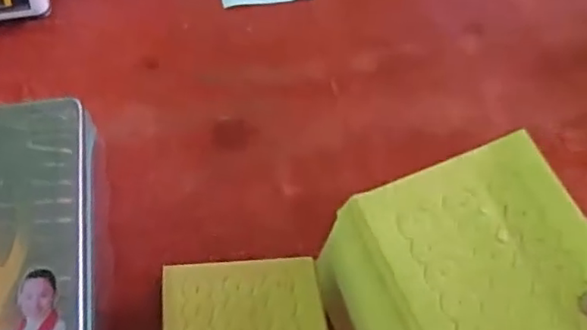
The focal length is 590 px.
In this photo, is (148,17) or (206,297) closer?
(206,297)

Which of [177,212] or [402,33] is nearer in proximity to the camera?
[177,212]

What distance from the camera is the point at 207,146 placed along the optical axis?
0.574m

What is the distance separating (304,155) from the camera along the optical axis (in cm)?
58.3

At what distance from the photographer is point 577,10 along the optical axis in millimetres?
733

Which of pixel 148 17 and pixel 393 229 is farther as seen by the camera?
pixel 148 17

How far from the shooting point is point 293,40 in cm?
65.9

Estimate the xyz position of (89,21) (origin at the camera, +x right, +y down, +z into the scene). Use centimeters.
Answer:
(-24.1, -16.9, 65.9)

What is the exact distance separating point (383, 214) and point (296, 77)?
0.866ft

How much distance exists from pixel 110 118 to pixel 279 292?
0.813 feet

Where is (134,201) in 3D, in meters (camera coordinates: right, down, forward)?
(-0.145, 0.033, 0.524)

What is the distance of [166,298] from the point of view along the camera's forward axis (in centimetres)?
44.9

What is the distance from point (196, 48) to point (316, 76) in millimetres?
136

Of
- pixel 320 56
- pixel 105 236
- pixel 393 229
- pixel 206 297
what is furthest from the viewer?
pixel 320 56

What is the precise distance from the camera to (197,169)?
55.9 centimetres

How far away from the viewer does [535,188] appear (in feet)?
1.305

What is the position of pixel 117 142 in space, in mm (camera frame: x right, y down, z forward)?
(-172, -21, 555)

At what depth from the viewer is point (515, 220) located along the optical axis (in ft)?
1.298

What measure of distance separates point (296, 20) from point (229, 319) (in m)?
0.368

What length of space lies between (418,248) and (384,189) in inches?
1.74

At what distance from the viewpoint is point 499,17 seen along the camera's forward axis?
71.0cm

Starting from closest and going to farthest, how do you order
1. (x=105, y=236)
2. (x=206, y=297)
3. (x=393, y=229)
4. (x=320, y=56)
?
(x=393, y=229), (x=206, y=297), (x=105, y=236), (x=320, y=56)

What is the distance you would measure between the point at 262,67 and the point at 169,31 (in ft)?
0.395
